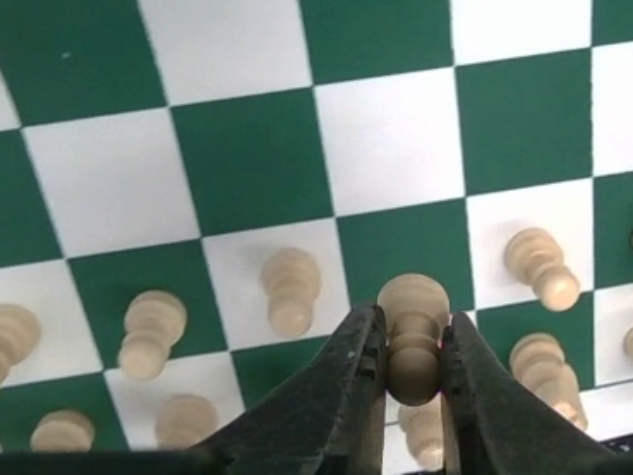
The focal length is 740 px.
Compute the depth of pixel (x=112, y=432) in camera coordinates. Measure in centimetres. Roughly is fine. Digits only. 24
Compute the depth of pixel (x=349, y=127) in camera coordinates. Measure in centimetres. Roughly is fine. Digits only. 20
Compute the depth of pixel (x=301, y=258) in camera coordinates. Measure in centimetres. Roughly is fine. Digits only. 21
Compute the depth of pixel (x=301, y=146) in camera coordinates. Measure in centimetres. Roughly is fine. Digits only. 20
Compute the depth of pixel (x=359, y=336) in camera coordinates. Measure in centimetres. Roughly is fine. Digits only. 12
Compute the depth of pixel (x=488, y=129) in camera coordinates. Measure in centimetres. Roughly is fine. Digits only. 20
